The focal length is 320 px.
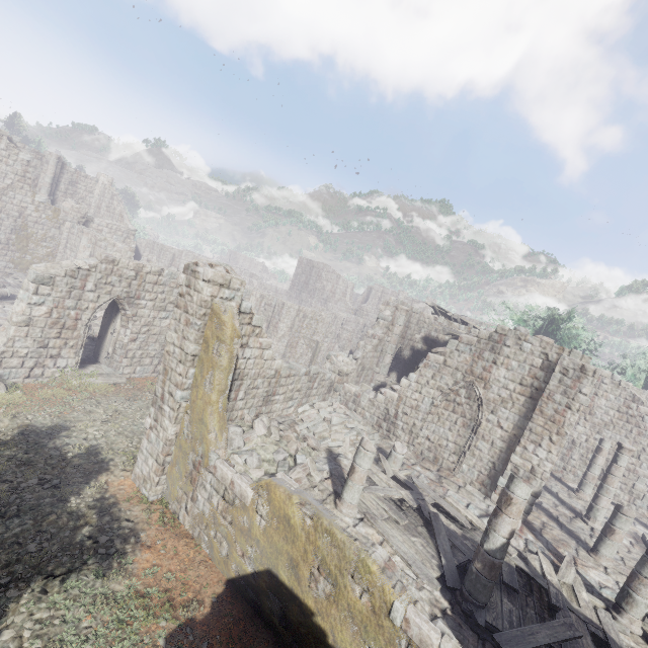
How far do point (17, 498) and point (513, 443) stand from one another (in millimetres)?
16639

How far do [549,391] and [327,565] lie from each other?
1085cm

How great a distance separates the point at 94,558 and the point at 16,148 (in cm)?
3246

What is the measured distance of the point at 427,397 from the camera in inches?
605

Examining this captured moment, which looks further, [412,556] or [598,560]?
[598,560]

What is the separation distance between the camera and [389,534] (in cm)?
916

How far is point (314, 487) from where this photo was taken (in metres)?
10.3

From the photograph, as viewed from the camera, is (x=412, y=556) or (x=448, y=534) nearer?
(x=412, y=556)

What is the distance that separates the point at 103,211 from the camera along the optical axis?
37000 millimetres

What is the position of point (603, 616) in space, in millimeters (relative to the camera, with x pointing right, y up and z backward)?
(7399, -7720, -8562)

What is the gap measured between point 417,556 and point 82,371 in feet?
52.6

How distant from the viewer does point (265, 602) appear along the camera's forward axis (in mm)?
7391

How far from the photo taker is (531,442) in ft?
41.7

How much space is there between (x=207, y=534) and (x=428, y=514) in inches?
264

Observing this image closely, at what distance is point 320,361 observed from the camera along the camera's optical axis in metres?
32.5

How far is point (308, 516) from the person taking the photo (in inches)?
274

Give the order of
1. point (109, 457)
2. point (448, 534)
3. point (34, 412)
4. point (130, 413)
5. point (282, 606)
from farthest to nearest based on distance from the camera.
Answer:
point (130, 413) > point (34, 412) > point (109, 457) > point (448, 534) > point (282, 606)

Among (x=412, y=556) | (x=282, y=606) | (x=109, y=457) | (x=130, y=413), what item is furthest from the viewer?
(x=130, y=413)

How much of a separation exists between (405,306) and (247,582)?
17911 mm

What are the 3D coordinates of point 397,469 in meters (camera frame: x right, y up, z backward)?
(2.90, -5.75, -12.82)

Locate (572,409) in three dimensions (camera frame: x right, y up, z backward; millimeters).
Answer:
(9356, -3220, -12195)

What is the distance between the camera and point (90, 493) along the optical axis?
9.47 m

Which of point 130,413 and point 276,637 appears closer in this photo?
point 276,637
